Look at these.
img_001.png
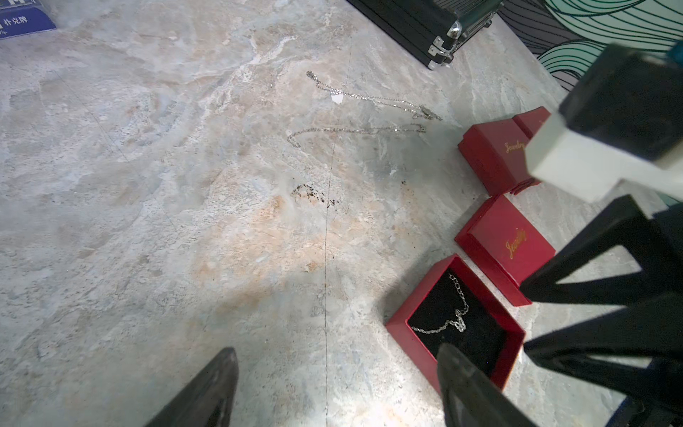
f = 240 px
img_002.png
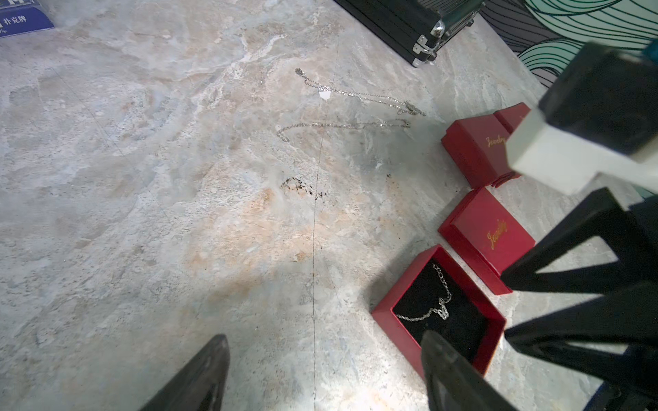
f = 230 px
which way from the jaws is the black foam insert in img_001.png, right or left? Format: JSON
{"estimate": "right"}

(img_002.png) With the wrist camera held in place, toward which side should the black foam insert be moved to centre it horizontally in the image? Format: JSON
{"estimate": "left"}

